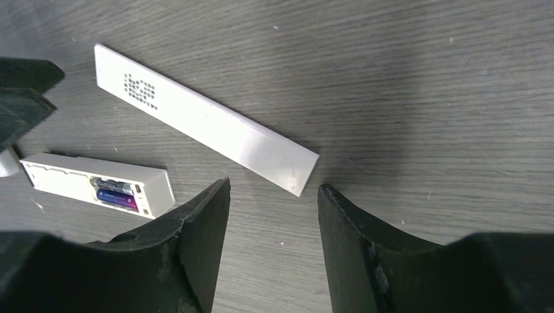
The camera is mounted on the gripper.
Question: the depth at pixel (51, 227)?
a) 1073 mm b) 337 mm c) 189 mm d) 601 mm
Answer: b)

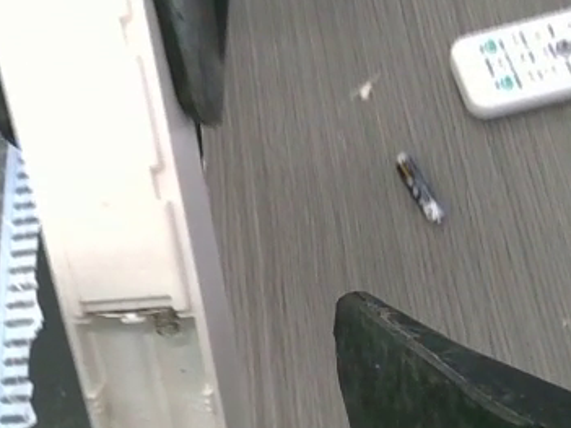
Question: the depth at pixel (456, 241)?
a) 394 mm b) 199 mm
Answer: a)

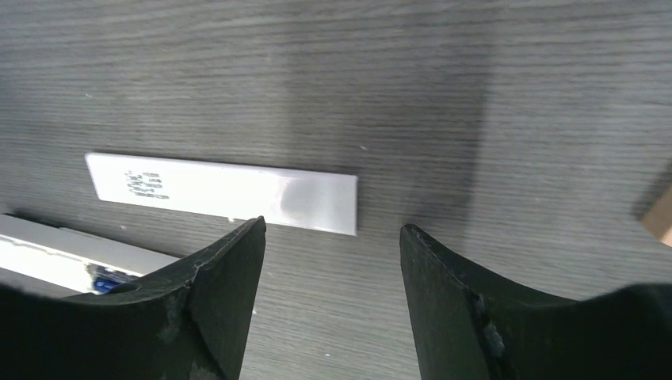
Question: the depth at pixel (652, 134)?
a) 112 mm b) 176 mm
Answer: a)

